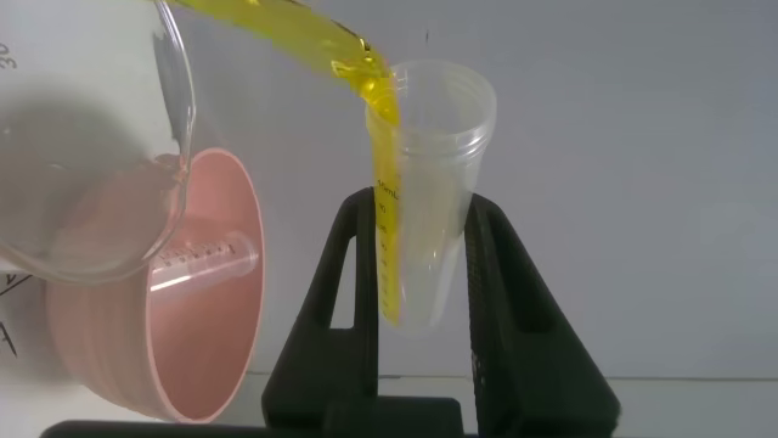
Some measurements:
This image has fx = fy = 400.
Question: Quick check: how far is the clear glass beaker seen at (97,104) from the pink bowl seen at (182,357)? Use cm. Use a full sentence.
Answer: The clear glass beaker seen at (97,104) and the pink bowl seen at (182,357) sit about 15.7 centimeters from each other.

